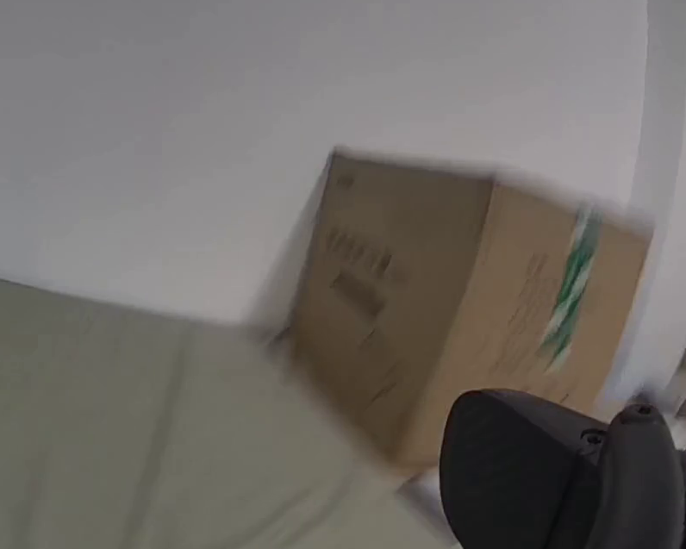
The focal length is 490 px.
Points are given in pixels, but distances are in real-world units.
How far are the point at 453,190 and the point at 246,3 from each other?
69.4cm

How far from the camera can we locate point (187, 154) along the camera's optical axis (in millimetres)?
1101

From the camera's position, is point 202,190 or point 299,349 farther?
point 299,349

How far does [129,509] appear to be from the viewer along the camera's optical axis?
0.509 meters

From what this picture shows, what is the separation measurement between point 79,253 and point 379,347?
0.717 m

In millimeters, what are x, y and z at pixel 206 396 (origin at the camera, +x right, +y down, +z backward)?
(-232, 224, -855)

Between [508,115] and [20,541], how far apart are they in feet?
5.122

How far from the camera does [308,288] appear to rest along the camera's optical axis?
126.8 centimetres

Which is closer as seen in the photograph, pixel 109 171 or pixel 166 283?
pixel 109 171

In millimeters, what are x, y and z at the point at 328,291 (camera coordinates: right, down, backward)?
(-32, 40, -1179)

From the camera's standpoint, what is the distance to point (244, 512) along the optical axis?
0.594 m

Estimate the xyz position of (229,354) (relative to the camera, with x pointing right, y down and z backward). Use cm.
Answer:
(-24.2, 18.1, -107.3)

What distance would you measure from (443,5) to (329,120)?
50.6cm

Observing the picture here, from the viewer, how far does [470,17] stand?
1.338m

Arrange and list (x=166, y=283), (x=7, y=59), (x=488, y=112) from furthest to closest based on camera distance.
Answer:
(x=488, y=112)
(x=166, y=283)
(x=7, y=59)

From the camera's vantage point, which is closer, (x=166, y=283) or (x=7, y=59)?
(x=7, y=59)

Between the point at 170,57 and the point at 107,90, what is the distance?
0.172 m

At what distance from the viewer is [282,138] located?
1.196 metres

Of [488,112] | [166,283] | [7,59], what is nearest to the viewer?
[7,59]

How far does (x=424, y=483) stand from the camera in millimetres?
805

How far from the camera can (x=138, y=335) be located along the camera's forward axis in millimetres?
989

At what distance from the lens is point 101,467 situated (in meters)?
0.554

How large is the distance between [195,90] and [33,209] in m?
0.488
